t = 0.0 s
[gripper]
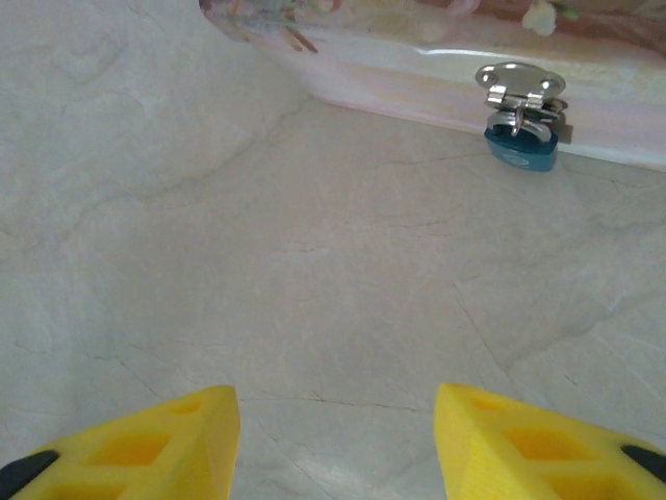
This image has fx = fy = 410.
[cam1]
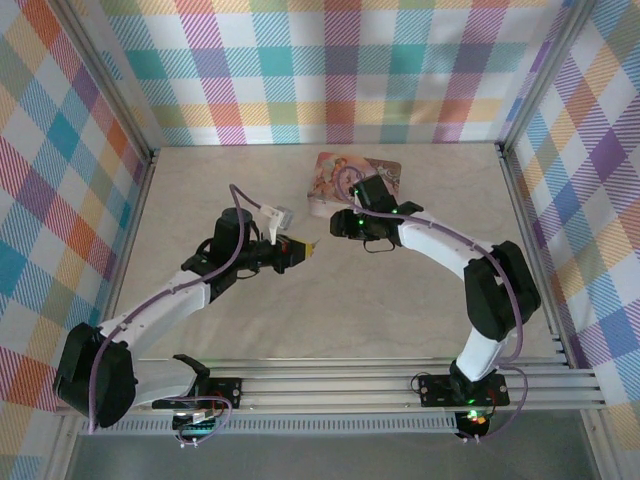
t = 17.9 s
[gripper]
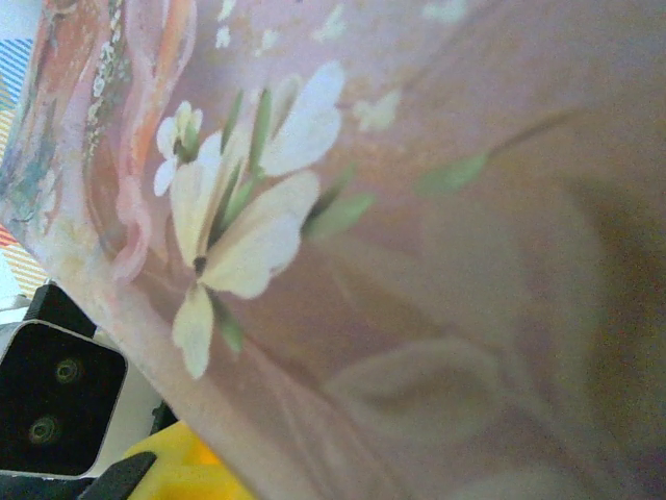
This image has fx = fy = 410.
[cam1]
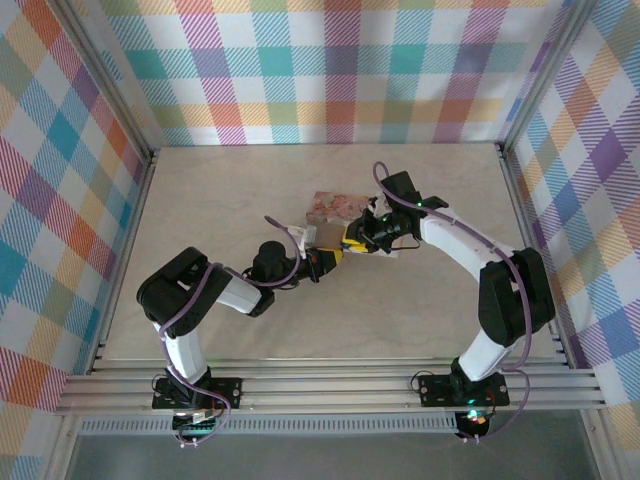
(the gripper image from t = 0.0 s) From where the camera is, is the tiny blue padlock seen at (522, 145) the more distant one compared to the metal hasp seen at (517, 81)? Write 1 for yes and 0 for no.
1
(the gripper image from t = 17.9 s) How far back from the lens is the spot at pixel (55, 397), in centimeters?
approximately 12.3 cm
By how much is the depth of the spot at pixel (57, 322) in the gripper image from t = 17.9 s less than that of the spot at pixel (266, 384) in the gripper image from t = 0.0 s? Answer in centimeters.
10.5 cm
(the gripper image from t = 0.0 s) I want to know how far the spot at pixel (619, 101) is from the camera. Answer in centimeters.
approximately 10.6 cm
